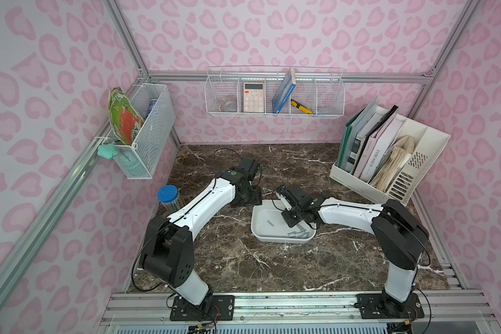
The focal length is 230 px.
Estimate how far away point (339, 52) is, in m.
0.92
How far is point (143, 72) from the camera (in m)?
0.93
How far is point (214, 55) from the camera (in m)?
0.92
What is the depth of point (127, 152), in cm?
71.8
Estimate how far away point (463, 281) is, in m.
0.84
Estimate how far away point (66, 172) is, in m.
0.62
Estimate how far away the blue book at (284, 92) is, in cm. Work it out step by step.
Physical span ≈ 19.1 cm
Endpoints: (272, 111), (295, 72)
Span in the image = sqrt((295 - 272)^2 + (111 - 72)^2) = 45 px
Distance from the camera = focal length * physical span / span in the image = 230 * 19.1 / 45 = 97.6 cm
